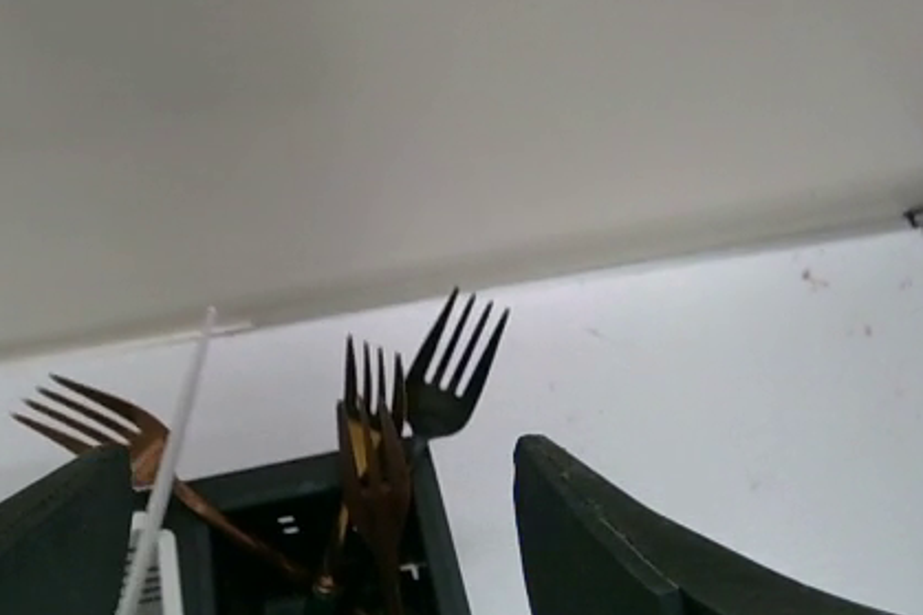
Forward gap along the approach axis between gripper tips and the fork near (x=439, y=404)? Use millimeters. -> about 101 mm
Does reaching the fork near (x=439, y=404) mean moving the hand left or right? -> right
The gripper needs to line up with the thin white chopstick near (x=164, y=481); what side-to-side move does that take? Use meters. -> left 0.060 m
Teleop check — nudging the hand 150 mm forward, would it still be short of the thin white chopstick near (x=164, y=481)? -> no
